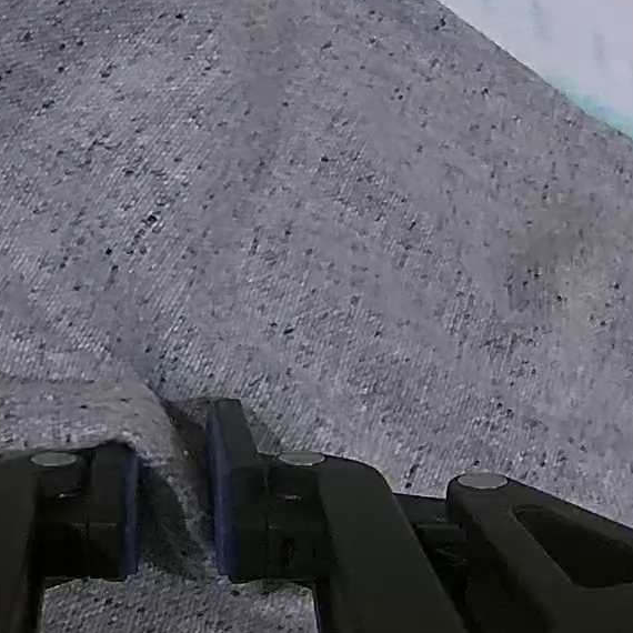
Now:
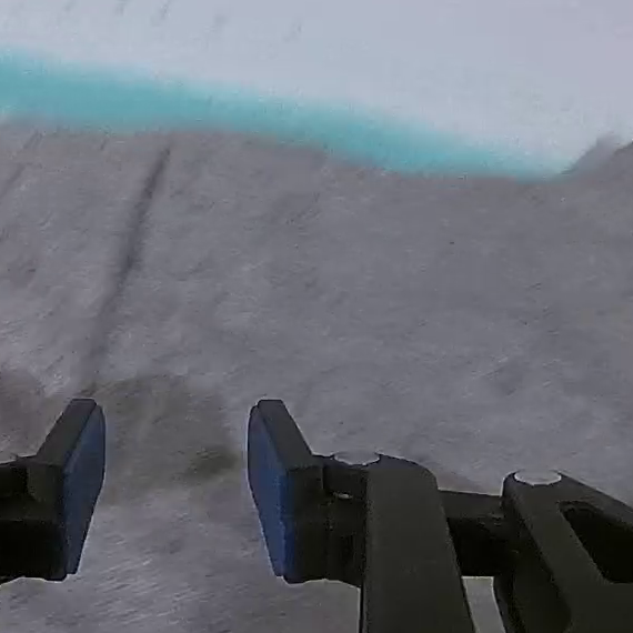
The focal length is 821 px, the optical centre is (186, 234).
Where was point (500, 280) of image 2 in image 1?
out of view
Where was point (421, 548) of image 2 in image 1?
on the gripper
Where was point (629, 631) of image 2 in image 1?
on the gripper
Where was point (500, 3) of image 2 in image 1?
out of view
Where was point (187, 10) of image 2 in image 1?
out of view
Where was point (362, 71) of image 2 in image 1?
out of view
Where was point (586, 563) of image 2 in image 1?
on the gripper
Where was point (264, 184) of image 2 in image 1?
out of view
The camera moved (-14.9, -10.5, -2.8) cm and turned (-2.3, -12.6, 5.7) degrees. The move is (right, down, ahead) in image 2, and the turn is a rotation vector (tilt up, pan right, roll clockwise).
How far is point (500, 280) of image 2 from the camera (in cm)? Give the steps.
Same point in image 1: out of view, so can't triangulate
Depth: about 24.4 cm
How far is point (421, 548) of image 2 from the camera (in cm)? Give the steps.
Same point in image 1: it moves with the camera, so can't triangulate
Depth: about 7.8 cm
